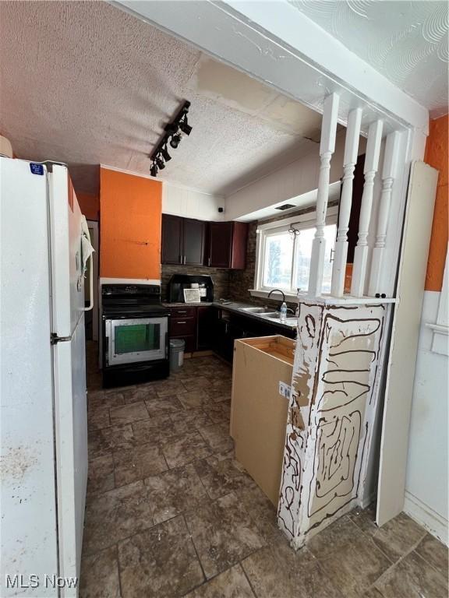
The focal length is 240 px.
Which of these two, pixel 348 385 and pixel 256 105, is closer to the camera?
pixel 348 385

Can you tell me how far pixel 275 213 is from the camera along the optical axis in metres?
3.33

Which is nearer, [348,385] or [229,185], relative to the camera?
[348,385]

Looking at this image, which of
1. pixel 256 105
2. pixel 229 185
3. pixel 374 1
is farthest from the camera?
pixel 229 185

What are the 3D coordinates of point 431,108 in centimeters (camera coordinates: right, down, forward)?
(108, -99, 124)

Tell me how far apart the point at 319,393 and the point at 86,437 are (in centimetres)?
133

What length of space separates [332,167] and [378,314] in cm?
145

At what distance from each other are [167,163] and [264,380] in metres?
2.65

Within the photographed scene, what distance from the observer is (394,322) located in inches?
50.6

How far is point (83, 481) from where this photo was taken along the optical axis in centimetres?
118

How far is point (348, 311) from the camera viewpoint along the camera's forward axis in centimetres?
116

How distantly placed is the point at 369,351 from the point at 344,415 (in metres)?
0.37

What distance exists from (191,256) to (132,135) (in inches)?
71.5

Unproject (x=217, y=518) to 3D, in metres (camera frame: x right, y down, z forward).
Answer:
(-0.04, 1.21, 1.31)

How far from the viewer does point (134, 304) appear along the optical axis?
2.98m

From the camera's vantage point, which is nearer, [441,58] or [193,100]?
[441,58]

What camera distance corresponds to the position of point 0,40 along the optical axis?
1317mm

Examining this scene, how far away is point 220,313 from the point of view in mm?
3625

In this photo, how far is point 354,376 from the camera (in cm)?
125

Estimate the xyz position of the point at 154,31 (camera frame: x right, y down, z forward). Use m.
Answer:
(-0.36, -1.37, 1.22)

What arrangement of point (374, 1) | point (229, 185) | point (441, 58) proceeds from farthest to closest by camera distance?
point (229, 185)
point (441, 58)
point (374, 1)

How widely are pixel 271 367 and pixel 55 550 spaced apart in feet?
3.79

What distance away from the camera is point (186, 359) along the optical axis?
11.9ft
